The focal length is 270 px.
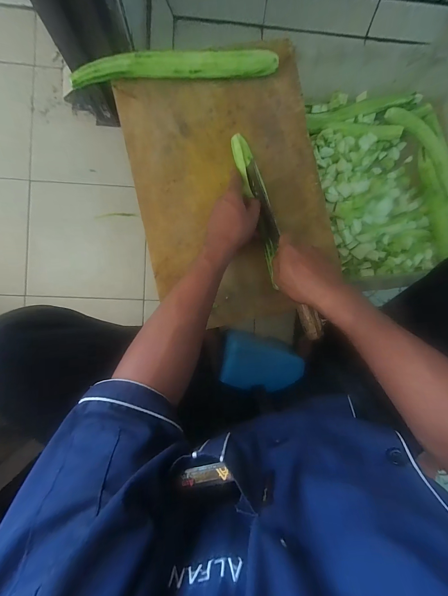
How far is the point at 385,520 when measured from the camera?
0.674 feet

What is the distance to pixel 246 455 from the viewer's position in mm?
270

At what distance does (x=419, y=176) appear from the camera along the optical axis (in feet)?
2.084

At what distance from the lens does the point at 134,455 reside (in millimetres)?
229

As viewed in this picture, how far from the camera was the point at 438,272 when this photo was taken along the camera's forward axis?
413mm

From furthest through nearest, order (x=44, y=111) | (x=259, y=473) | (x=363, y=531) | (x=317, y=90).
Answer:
1. (x=44, y=111)
2. (x=317, y=90)
3. (x=259, y=473)
4. (x=363, y=531)

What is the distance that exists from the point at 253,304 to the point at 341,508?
313 millimetres

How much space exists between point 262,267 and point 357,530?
0.359m

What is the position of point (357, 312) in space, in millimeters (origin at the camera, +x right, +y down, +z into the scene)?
(155, 16, 310)

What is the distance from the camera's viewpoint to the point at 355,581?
172 mm

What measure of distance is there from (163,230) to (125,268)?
0.316m

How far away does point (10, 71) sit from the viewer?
0.692 meters

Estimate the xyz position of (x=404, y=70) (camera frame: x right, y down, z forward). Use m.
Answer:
(0.384, -0.485, 0.568)

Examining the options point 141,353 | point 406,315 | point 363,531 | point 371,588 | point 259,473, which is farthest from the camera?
point 406,315

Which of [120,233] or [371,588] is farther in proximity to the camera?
[120,233]

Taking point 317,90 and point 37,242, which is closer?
point 317,90

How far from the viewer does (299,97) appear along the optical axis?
0.484 meters

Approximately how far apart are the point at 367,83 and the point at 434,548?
0.780 metres

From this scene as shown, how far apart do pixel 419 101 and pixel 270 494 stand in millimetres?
829

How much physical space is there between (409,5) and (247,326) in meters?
0.914

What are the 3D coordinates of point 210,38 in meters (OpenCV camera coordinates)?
(-0.039, -0.729, 0.749)

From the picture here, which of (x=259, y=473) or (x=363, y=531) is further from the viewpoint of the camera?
(x=259, y=473)

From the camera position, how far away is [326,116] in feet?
1.970
